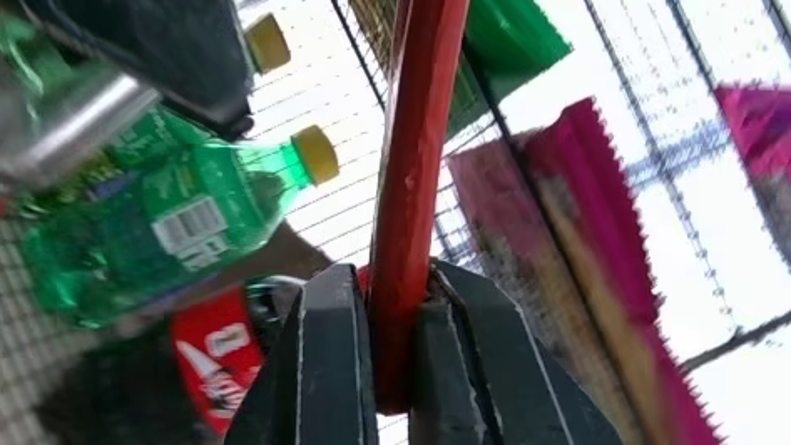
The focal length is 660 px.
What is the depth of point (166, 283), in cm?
31.2
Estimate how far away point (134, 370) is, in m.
0.264
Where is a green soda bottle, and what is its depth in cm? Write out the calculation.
Pixel: (188, 216)
Edge pixels: (35, 290), (331, 149)
Apparent span = √((331 - 35)² + (290 - 149)²) = 328 px
True span ≈ 15.6 cm
Depth = focal length × true span / apparent span = 660 × 15.6 / 328 = 31.4 cm
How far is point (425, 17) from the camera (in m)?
0.079
